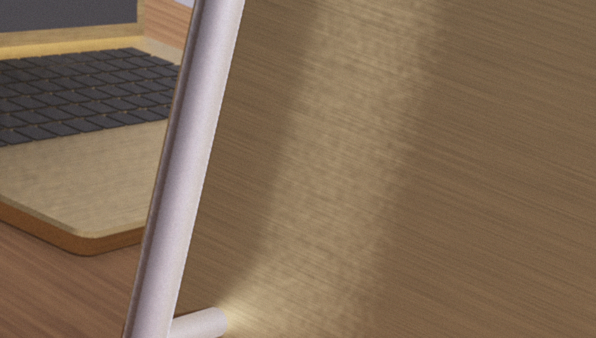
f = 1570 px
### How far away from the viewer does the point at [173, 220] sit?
About 37.7 centimetres.

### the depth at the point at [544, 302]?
About 36.3 centimetres.

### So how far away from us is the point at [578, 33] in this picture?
About 35.1 centimetres.

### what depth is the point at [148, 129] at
About 84.9 centimetres.

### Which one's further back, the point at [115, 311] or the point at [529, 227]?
The point at [115, 311].

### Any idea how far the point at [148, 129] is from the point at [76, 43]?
About 17.3 centimetres.

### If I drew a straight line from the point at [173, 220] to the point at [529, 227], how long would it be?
About 8.4 centimetres.

